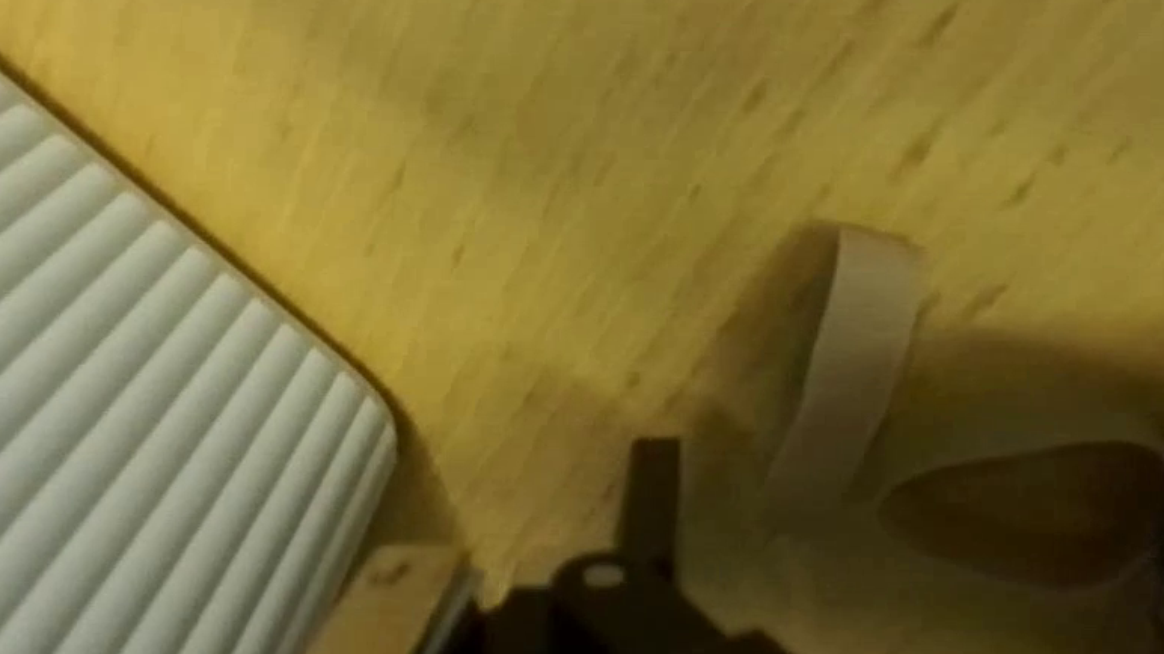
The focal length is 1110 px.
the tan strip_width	1.4 cm
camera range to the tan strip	17.7 cm
